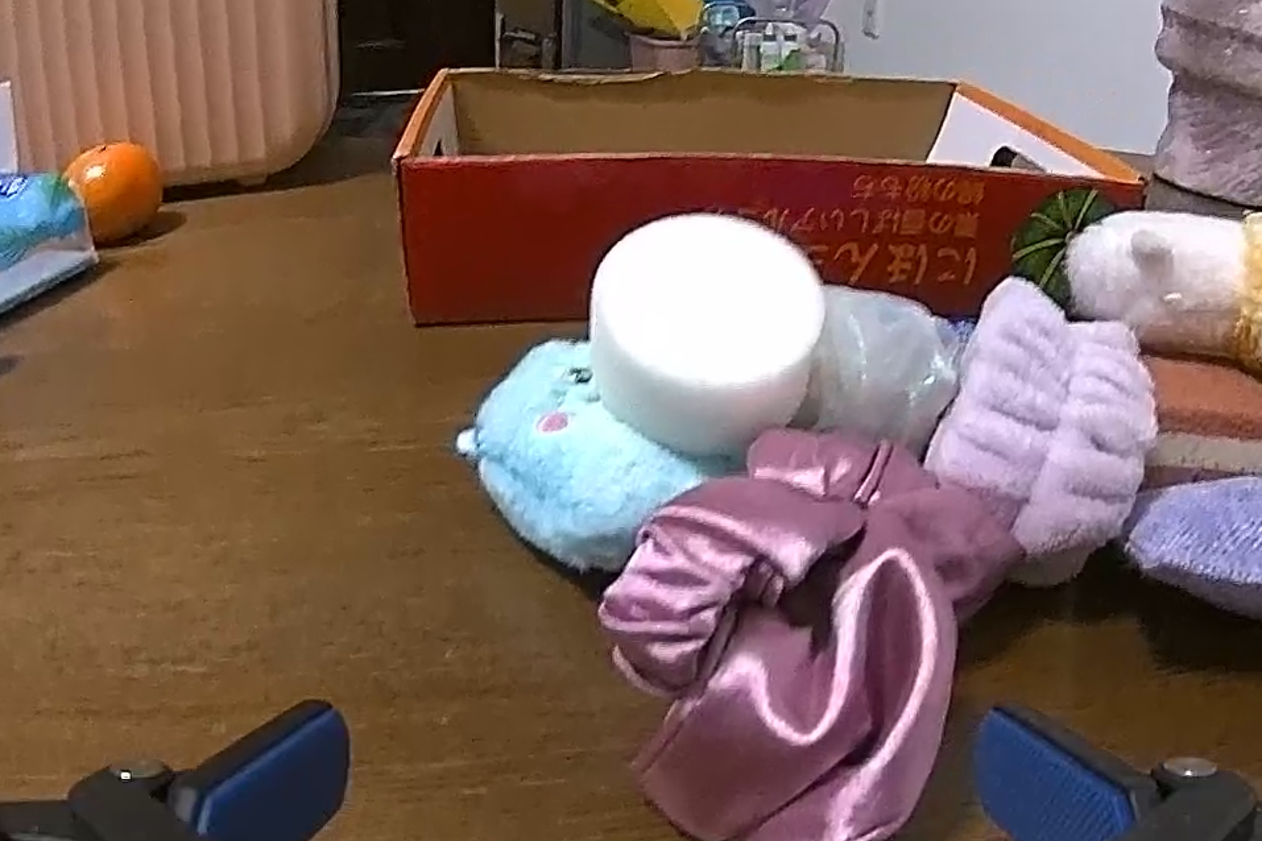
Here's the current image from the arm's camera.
**Question:** Between the white foam puff near 704,310 and the purple satin pouch near 791,601, which is at greater depth?
**Answer:** the white foam puff

**Question:** How far should the jaws open to grab the white foam puff near 704,310? Measure in cm.
**Answer:** 5.7 centimeters

**Question:** please estimate depth for the cardboard box near 902,185
Measure in cm.
**Answer:** 38.5 centimeters

